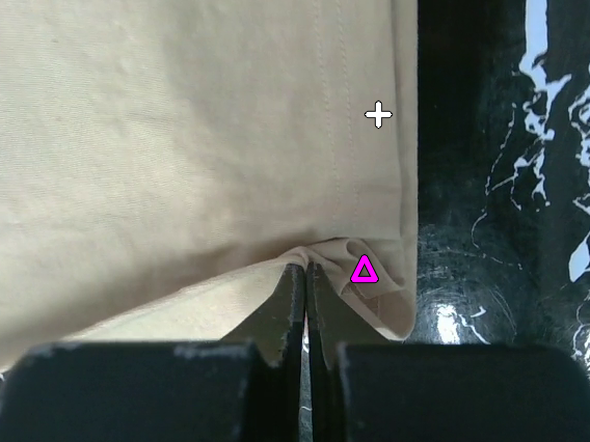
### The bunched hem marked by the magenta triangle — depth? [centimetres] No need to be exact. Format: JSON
{"answer_cm": 16}

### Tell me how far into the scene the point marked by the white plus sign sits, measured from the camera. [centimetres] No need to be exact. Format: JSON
{"answer_cm": 13}

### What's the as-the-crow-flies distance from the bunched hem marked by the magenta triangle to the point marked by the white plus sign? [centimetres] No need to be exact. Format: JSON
{"answer_cm": 6}

